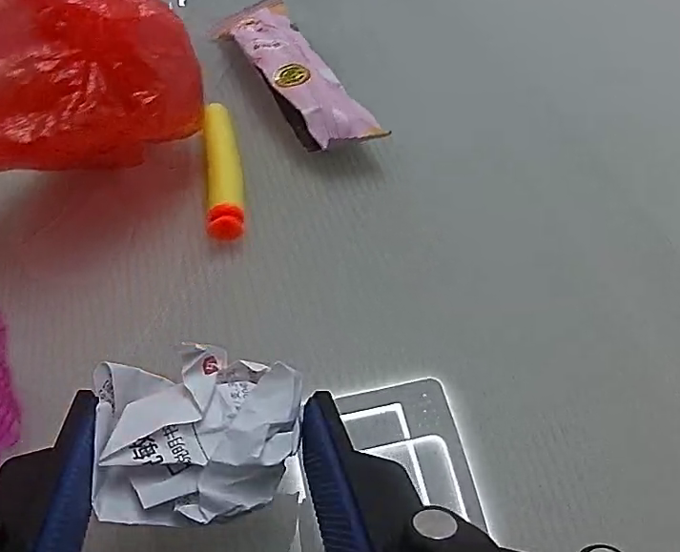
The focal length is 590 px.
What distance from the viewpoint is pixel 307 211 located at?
0.220 m

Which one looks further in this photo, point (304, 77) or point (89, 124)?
point (304, 77)

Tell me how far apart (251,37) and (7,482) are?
0.792 ft

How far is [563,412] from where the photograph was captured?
0.566 feet

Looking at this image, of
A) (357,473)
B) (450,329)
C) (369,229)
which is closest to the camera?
(357,473)

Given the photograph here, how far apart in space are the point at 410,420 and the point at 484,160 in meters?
0.125

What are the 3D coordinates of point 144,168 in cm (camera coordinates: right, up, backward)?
(-8.0, 4.5, -23.2)

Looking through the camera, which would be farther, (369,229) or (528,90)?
(528,90)

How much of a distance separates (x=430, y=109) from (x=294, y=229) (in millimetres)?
101

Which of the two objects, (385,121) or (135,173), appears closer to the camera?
(135,173)

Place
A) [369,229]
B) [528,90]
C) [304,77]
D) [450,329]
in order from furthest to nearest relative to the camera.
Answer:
[528,90]
[304,77]
[369,229]
[450,329]

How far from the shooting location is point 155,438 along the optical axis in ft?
0.349

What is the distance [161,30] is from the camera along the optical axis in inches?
7.03

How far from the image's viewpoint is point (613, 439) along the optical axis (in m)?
0.167

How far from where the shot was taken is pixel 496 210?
8.89 inches

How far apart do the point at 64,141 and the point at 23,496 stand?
0.400ft

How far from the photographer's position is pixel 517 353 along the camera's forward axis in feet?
0.609

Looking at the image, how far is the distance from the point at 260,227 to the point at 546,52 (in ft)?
0.703

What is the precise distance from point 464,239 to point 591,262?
5.2 cm

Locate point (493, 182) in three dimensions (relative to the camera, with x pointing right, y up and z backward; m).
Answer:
(0.065, 0.038, -0.237)

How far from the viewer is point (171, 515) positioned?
10.4 centimetres

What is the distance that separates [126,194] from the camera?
0.221m

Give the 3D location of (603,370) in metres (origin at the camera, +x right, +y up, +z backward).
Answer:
(0.090, -0.031, -0.182)
